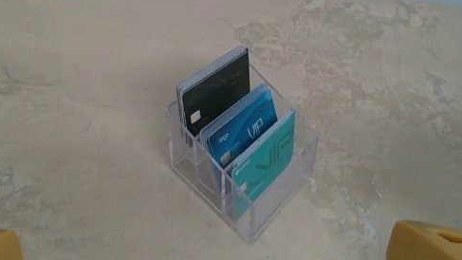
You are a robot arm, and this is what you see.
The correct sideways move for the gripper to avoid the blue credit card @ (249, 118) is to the left.
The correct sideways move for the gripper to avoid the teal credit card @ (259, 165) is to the left.
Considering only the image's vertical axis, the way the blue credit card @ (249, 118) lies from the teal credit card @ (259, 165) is up.
